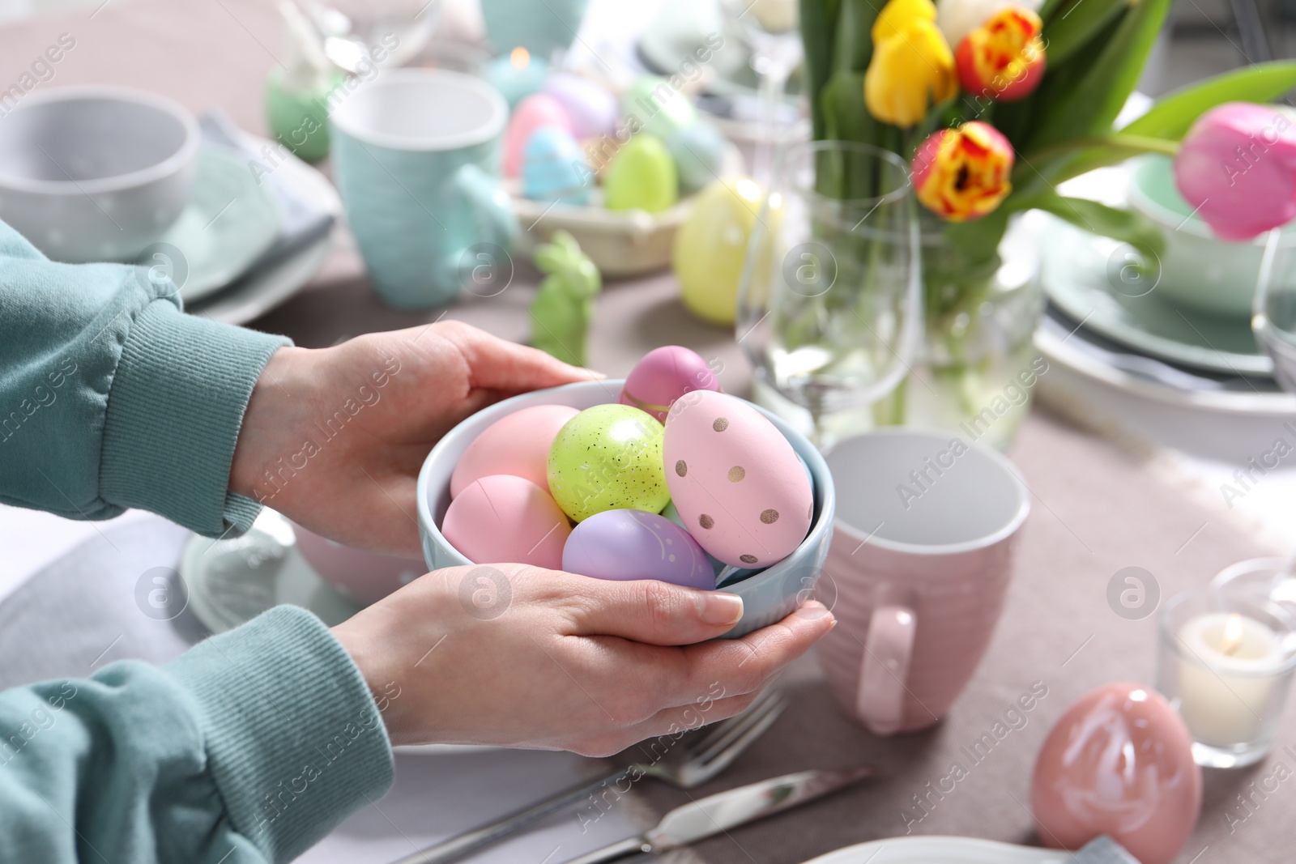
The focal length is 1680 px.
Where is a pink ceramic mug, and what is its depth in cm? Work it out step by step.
Position in the image: (917, 572)
Edge pixels: (885, 732), (937, 432)
Size in the image = √((937 - 885)² + (732 - 432)²) = 304 px
Physical size ≈ 11.4 cm
Depth = focal length × physical size / size in the image = 1680 × 11.4 / 304 = 63.0 cm
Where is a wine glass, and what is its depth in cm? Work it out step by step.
Position in the image: (833, 278)
Edge pixels: (820, 444), (842, 142)
Size in the image = √((842 - 820)² + (444 - 142)²) = 303 px
Physical size ≈ 12.8 cm
Depth = focal length × physical size / size in the image = 1680 × 12.8 / 303 = 71.0 cm
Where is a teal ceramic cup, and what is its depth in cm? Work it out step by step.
Position in the image: (423, 183)
Edge pixels: (410, 69), (438, 304)
Size in the image = √((438 - 410)² + (304 - 69)²) = 237 px
Physical size ≈ 11.7 cm
Depth = focal length × physical size / size in the image = 1680 × 11.7 / 237 = 82.9 cm
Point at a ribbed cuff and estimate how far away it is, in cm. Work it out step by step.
Position in the image: (181, 417)
Edge pixels: (172, 518), (191, 317)
Size in the image = √((191 - 172)² + (518 - 317)²) = 202 px
Physical size ≈ 7.5 cm
Depth = focal length × physical size / size in the image = 1680 × 7.5 / 202 = 62.4 cm
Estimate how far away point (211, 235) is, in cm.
83.6
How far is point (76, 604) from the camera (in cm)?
64.5
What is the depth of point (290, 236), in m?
0.83
